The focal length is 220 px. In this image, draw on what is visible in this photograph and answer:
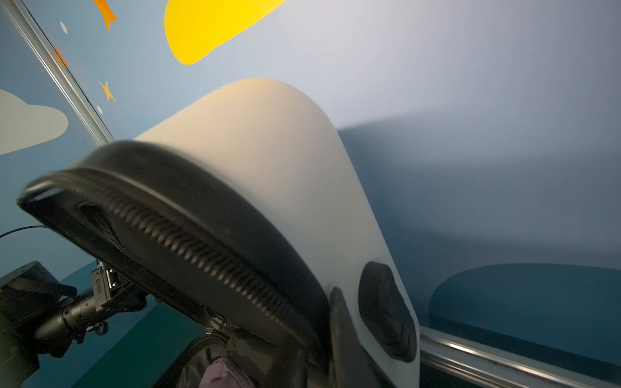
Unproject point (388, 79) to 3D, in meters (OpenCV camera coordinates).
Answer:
(0.075, -0.094, 0.211)

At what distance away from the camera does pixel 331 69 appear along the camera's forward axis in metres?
0.23

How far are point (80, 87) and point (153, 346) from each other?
672 millimetres

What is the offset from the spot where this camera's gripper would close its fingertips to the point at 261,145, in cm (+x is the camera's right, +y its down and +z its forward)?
(-1.9, -6.5, -0.6)

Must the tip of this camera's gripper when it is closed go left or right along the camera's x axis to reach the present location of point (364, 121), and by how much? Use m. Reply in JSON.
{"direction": "right", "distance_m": 0.060}

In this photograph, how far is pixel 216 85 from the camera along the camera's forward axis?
12.97 inches

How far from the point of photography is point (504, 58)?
16.5 cm

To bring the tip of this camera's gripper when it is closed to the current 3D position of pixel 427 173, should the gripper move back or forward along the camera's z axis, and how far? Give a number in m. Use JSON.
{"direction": "forward", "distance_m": 0.139}

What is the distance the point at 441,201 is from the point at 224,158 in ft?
0.79

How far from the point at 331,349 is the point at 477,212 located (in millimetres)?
228

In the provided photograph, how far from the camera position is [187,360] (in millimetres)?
361

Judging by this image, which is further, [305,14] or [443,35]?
[305,14]

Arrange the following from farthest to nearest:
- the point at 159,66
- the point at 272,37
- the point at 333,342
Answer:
the point at 159,66 → the point at 272,37 → the point at 333,342

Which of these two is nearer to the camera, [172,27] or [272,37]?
[272,37]

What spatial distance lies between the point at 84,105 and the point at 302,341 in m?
0.85

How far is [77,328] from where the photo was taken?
334 millimetres

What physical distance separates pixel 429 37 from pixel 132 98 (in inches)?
22.41

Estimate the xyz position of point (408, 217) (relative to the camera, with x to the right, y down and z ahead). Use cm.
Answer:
(12.0, 3.9, 26.9)

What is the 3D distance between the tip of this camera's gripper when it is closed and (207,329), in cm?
40.2

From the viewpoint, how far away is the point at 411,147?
0.23 m

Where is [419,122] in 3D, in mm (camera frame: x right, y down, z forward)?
(107, -57, 214)

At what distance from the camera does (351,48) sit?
21.4cm

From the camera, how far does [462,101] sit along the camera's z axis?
190 millimetres

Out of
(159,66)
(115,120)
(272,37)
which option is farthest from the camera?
(115,120)

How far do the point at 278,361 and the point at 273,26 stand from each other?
0.28 meters

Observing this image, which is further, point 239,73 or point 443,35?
point 239,73

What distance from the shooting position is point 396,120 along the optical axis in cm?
22.5
